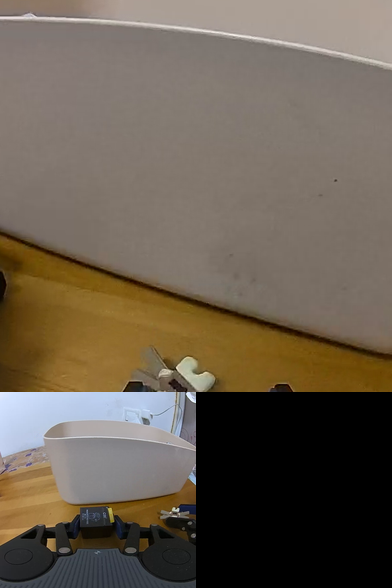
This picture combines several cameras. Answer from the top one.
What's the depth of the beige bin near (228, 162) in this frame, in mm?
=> 149mm
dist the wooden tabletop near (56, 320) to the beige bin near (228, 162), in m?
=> 0.104m
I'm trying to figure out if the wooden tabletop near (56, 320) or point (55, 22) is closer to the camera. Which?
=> point (55, 22)
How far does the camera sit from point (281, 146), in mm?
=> 139mm
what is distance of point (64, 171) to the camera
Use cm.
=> 18.2cm
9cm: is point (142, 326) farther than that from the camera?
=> yes
